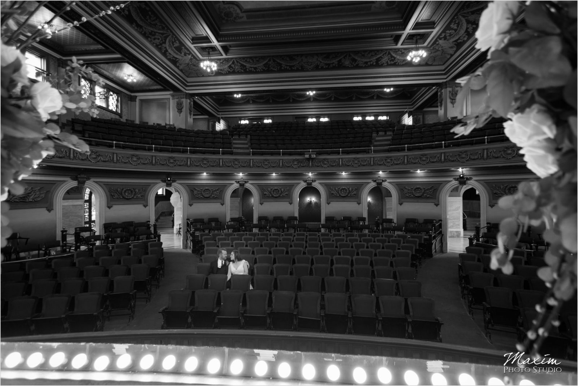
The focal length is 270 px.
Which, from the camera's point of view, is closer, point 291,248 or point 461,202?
point 291,248

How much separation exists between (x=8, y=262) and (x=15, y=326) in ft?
18.6

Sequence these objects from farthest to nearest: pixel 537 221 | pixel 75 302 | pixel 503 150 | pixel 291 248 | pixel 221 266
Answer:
pixel 503 150 > pixel 291 248 > pixel 221 266 > pixel 75 302 > pixel 537 221

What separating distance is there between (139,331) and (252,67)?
16.4m

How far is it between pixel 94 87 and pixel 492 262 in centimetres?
1981

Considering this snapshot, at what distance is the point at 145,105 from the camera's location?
18.9 metres

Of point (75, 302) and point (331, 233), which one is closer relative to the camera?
point (75, 302)

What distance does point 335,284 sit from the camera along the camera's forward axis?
230 inches

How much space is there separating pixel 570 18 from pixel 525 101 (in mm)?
195

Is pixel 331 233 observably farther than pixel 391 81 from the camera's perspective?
No

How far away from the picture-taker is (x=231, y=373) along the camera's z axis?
1.61 metres

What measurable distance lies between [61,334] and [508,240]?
12.6 feet

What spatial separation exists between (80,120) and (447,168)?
17.2 metres

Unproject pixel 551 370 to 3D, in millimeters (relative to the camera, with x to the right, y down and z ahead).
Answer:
(2442, 1655, 2551)

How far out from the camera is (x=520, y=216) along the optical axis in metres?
0.70

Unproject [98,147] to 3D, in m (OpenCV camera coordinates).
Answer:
(-7.85, -1.87, 11.30)

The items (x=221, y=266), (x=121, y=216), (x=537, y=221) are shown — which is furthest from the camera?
(x=121, y=216)

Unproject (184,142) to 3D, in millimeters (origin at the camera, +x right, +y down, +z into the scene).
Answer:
(-5558, -2678, 14547)

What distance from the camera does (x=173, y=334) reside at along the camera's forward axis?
12.1ft

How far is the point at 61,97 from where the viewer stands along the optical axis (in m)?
1.02

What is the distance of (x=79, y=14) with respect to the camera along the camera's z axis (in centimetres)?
934

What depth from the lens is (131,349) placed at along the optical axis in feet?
5.69

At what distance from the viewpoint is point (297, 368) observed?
64.2 inches
